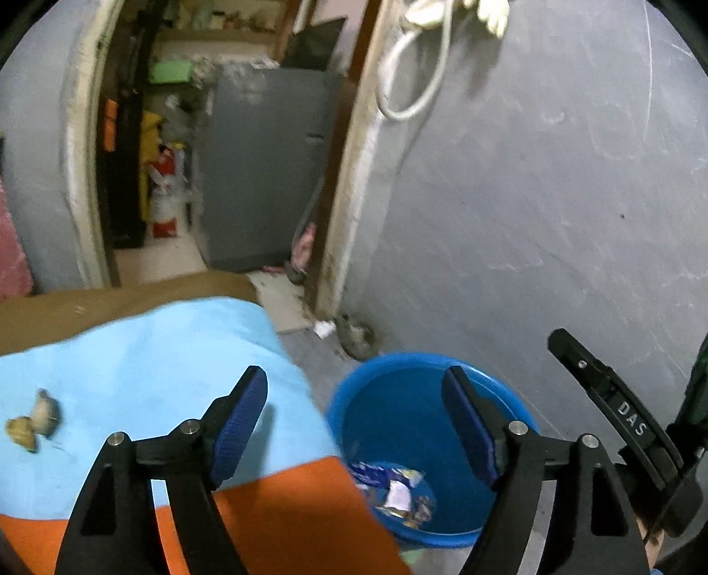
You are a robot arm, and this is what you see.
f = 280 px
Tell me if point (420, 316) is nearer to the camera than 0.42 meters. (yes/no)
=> no
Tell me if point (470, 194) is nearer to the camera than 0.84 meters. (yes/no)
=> yes
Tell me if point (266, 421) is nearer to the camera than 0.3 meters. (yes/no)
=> yes
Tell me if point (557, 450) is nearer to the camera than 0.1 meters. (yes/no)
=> yes
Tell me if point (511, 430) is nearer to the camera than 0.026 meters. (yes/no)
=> no
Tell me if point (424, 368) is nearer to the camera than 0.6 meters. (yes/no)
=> yes
